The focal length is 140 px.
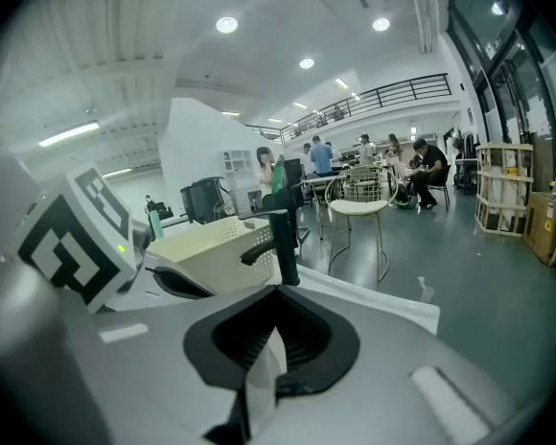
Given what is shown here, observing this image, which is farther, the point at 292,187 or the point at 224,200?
the point at 224,200

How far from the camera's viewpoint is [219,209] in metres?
2.555

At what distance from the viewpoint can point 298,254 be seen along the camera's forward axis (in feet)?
4.626

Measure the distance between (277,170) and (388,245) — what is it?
53.52 inches

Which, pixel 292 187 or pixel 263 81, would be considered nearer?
pixel 292 187

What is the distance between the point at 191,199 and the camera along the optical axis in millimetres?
2685

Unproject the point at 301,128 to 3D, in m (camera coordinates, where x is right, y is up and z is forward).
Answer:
(1.111, 4.387, 5.986)

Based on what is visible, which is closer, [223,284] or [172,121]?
[223,284]

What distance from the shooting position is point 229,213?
2798 millimetres

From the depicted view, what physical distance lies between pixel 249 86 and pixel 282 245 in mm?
7458

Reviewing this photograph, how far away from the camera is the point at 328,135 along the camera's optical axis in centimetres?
496.8

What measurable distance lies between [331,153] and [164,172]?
353.5cm

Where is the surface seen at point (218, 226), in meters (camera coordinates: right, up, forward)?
(-0.207, -0.016, 0.479)

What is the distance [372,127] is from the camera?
3.874 meters

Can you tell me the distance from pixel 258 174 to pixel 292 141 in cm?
302.0

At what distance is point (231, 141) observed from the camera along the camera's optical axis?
12.268ft

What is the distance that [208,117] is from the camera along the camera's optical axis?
10.415ft

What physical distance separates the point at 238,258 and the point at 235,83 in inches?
289.06

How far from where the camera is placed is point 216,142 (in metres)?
3.421

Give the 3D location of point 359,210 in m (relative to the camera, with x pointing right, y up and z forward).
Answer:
(0.527, 0.073, 0.856)

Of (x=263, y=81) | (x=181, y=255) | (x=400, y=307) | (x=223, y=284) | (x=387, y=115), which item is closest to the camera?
(x=400, y=307)

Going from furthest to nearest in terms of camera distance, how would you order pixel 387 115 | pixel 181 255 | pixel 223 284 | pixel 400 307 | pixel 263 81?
1. pixel 263 81
2. pixel 387 115
3. pixel 181 255
4. pixel 223 284
5. pixel 400 307

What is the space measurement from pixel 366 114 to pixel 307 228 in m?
4.761
